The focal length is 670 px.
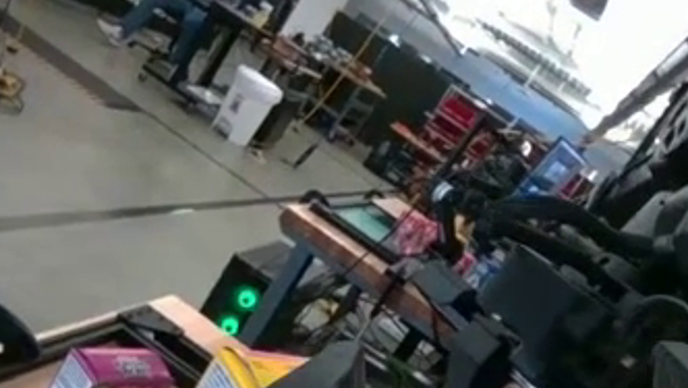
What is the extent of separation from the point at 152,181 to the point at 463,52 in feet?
8.782

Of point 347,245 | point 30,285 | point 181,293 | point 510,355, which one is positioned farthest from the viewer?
point 181,293

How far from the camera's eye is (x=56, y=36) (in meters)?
6.050

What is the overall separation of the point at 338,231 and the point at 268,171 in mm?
3857

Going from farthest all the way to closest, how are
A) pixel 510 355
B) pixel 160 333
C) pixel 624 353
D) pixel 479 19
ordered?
1. pixel 479 19
2. pixel 160 333
3. pixel 510 355
4. pixel 624 353

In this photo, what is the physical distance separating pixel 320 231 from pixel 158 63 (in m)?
4.840

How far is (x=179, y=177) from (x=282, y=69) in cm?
181.6

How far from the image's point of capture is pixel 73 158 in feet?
13.089

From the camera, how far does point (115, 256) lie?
3180mm

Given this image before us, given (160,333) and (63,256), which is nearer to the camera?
(160,333)

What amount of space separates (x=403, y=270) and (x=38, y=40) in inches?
193.60

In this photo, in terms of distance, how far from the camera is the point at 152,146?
4.935 metres

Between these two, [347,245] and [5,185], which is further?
[5,185]

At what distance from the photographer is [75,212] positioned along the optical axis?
3.410 m

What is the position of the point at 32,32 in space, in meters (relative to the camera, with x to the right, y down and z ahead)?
(-2.393, -1.241, 5.855)

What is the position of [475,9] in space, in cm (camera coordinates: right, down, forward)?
(107.1, -147.8, 545.3)

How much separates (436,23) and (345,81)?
925mm

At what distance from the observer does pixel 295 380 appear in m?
0.087

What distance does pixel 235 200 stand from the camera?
4890 mm

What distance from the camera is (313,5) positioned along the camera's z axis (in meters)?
5.964

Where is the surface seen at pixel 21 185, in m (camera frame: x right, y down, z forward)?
(-1.454, -0.024, 3.375)

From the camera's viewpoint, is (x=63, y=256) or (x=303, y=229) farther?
(x=63, y=256)

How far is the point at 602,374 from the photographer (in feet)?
0.902
